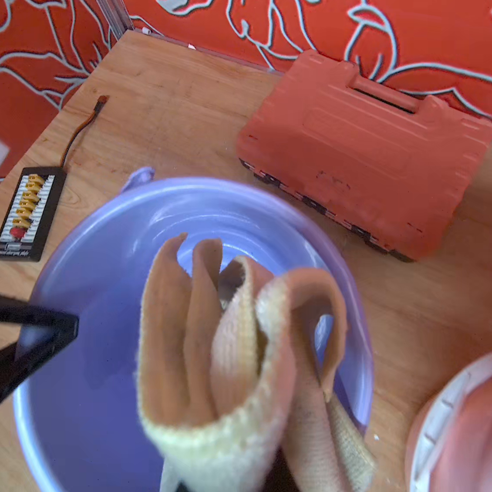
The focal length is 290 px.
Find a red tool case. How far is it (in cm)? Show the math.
Pixel: (367, 152)
Edges: (267, 98), (461, 199)
Span in pixels = sqrt((461 - 267)^2 + (199 - 98)^2) = 219 px
Physical span: about 26.5 cm
Depth = focal length * physical span / span in pixels = 290 * 26.5 / 219 = 35.1 cm
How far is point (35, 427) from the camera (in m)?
0.170
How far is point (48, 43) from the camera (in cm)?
53.0
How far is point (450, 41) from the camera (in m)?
0.362
